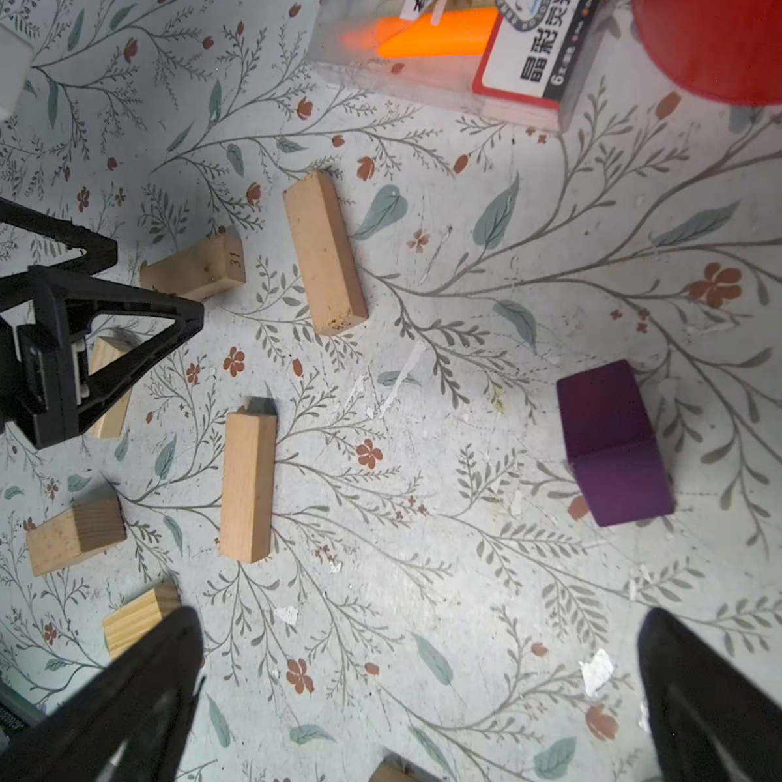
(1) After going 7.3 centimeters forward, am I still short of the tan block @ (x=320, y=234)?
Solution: Yes
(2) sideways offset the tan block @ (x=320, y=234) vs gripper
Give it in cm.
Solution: Left: 4.8 centimeters
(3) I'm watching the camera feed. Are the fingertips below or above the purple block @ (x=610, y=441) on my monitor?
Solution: Below
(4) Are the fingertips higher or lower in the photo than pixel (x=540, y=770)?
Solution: Higher
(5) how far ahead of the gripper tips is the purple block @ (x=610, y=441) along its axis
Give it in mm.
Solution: 63 millimeters
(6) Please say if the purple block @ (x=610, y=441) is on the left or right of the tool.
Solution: Right
